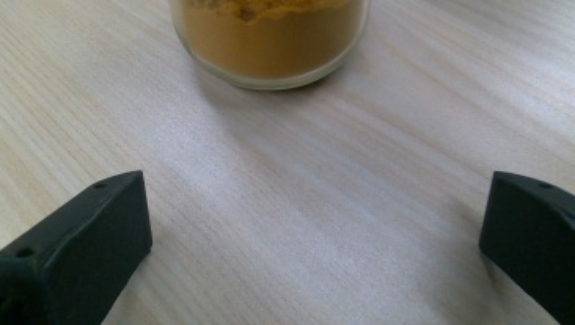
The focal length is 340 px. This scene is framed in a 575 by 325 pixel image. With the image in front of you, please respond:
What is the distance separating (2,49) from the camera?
16.5 centimetres

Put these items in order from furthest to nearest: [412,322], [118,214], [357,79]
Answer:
[357,79], [412,322], [118,214]

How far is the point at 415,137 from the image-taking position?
0.14 meters

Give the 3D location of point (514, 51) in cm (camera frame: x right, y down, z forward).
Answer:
(11.0, -5.4, 16.6)

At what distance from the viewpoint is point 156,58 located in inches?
6.52

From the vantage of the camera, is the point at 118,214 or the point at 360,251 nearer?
the point at 118,214

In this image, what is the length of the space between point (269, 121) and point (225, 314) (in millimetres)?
78

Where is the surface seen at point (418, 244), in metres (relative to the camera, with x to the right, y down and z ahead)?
(0.047, 0.029, 0.123)

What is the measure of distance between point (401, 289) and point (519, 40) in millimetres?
139

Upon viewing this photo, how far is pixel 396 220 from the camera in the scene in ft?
0.42

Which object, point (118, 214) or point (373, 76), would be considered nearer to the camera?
point (118, 214)

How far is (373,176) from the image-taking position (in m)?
0.14

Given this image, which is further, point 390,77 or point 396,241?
point 390,77

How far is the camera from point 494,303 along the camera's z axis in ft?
0.37

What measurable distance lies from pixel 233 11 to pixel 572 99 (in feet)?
0.50

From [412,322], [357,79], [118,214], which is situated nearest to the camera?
[118,214]

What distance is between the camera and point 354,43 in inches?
6.01

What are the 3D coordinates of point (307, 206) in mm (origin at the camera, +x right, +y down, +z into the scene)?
(7, 17, 129)

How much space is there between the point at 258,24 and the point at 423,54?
8.5cm

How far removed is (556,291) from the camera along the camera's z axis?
0.232ft

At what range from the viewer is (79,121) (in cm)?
14.8

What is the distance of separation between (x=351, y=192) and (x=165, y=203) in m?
0.07
